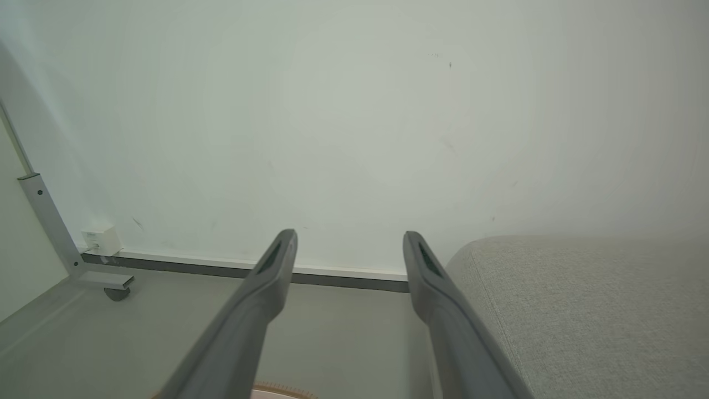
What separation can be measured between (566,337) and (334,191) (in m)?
0.54

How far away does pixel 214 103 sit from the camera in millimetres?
631

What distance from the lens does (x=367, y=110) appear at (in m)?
0.59

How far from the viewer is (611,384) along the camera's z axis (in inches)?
8.38

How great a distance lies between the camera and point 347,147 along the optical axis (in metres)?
0.64

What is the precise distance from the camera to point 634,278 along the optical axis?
0.998 ft

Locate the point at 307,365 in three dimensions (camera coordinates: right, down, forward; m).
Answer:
(-0.105, 0.324, 0.610)

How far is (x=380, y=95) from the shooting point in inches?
22.65

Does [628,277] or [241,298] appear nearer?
[241,298]

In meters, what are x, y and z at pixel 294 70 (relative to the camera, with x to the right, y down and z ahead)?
(-0.126, -0.321, 0.576)

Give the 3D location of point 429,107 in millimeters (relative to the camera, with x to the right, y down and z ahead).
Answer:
(159, -239, 571)

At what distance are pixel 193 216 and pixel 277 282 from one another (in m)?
0.83

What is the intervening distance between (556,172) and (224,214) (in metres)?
0.84

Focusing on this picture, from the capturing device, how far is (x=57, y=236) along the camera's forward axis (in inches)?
27.50

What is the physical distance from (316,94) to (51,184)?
91.2cm

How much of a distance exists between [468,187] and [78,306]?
3.704 feet

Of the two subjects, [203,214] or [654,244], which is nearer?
[654,244]

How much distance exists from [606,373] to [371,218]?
0.54 m

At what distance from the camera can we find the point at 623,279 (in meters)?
0.30

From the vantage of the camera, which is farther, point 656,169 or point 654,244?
point 656,169

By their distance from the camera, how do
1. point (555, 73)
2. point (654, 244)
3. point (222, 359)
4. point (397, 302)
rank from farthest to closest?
point (397, 302) > point (555, 73) > point (654, 244) > point (222, 359)

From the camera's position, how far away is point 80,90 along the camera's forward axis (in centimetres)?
65.8

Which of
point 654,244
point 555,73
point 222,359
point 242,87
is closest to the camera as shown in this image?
point 222,359
